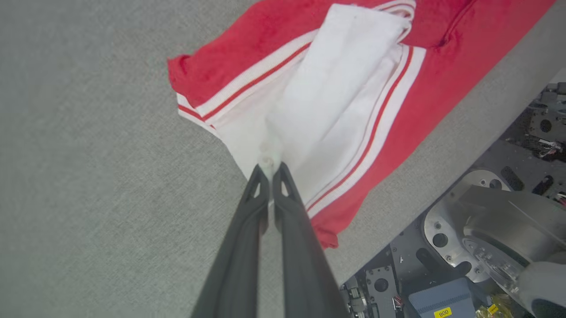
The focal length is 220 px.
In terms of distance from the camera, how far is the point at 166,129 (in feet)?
0.599

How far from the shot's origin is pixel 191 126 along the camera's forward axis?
182mm

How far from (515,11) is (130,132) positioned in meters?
0.344

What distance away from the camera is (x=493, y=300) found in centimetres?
39.9

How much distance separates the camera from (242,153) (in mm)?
180

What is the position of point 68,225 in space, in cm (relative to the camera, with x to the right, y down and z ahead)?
(-19.6, 6.7, 18.6)

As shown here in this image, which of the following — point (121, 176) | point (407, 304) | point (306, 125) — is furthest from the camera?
point (407, 304)

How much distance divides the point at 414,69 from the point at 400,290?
435mm

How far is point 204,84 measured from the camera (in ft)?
0.573

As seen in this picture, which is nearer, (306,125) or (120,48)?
(306,125)

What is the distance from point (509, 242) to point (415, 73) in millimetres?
310

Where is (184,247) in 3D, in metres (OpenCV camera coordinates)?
(-0.087, 0.084, 0.187)

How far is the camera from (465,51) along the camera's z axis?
0.169 meters

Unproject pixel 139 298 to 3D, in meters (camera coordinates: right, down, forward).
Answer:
(-0.130, 0.133, 0.188)

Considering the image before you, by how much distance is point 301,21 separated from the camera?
0.568 ft

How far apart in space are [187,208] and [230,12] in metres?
0.172

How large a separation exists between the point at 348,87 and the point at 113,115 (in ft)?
0.652

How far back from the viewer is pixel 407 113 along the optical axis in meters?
0.173

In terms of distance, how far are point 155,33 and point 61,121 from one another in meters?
0.119

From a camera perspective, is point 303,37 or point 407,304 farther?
point 407,304

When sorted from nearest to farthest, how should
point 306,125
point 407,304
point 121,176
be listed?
point 306,125 < point 121,176 < point 407,304

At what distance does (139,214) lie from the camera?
18.4cm
